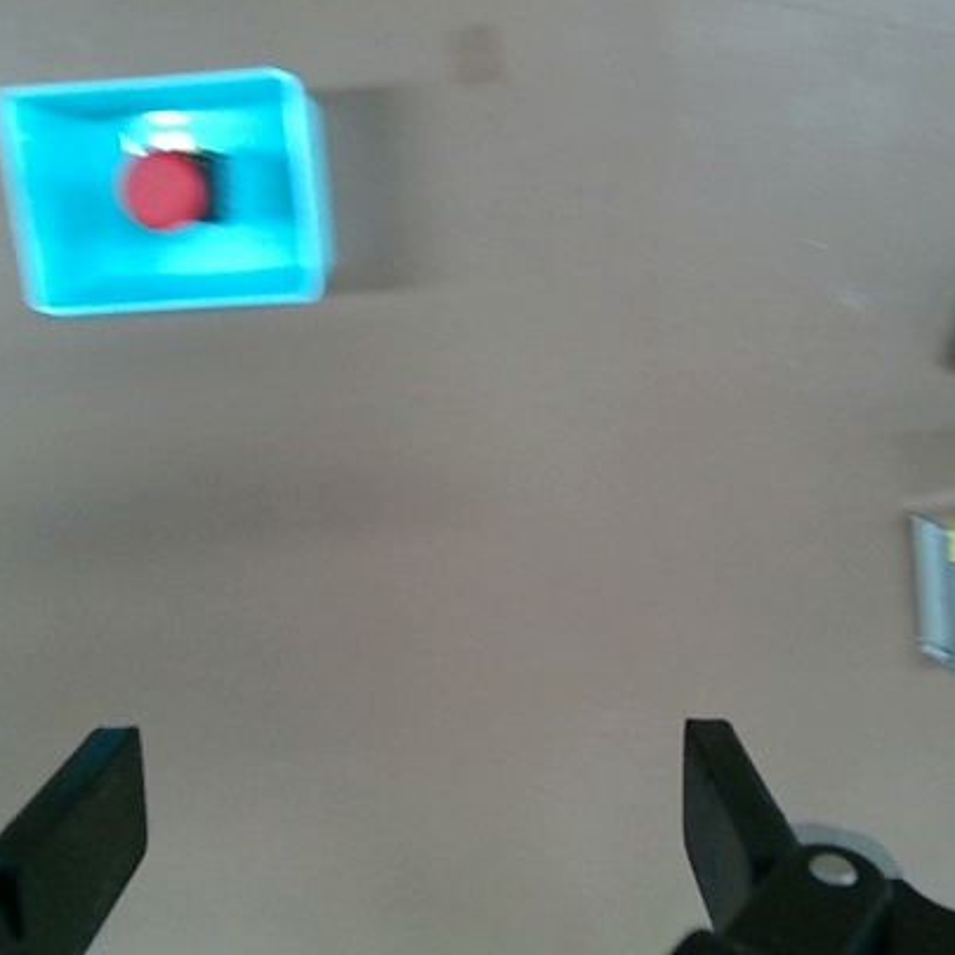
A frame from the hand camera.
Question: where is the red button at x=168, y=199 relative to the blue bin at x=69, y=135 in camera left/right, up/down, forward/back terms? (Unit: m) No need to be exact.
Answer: 0.07 m to the right, 0.05 m down and 0.05 m back

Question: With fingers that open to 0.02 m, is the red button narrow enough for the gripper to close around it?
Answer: no

